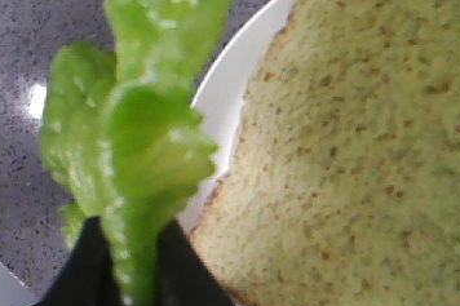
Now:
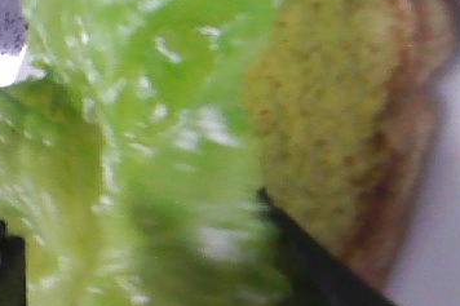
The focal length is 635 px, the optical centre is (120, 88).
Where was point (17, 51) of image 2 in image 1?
hidden
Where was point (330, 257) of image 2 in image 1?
on the gripper
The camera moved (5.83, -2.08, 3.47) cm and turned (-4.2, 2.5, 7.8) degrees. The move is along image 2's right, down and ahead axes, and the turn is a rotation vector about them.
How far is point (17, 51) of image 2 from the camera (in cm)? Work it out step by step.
In image 1: hidden, so can't triangulate
Depth by eye: about 26.6 cm
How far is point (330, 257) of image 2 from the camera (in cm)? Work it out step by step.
In image 1: it moves with the camera, so can't triangulate
Depth by eye: about 9.3 cm
